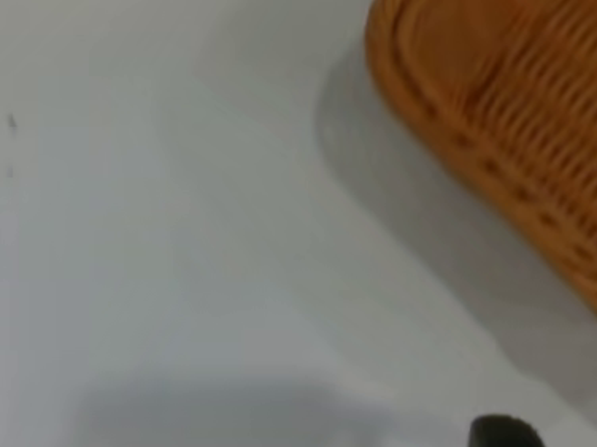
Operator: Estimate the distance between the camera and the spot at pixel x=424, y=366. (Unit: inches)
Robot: 14.5
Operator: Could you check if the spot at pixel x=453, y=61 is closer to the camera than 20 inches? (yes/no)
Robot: yes
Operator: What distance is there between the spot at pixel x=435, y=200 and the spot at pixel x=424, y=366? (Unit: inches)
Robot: 2.6
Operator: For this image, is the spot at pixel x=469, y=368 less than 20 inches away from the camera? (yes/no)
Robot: yes
